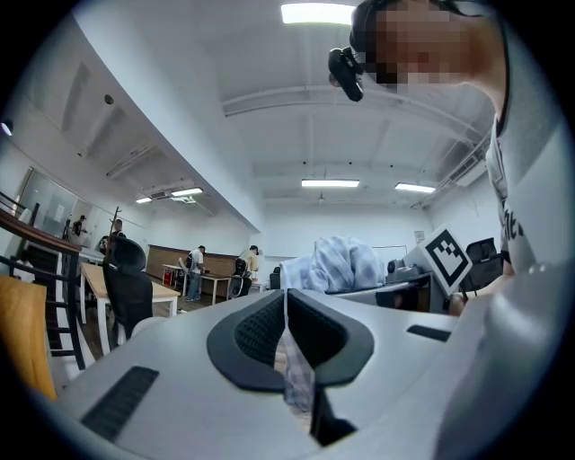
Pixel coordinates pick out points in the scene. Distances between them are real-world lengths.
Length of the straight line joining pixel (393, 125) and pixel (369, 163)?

1.01 m

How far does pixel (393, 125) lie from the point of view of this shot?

1.70 m

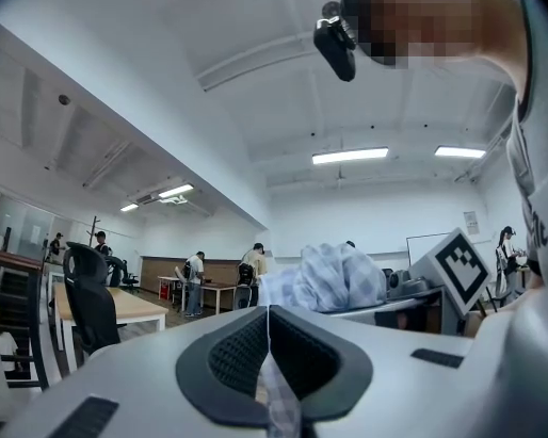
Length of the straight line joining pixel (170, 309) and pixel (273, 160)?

4.05 m

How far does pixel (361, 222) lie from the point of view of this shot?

3.20 m

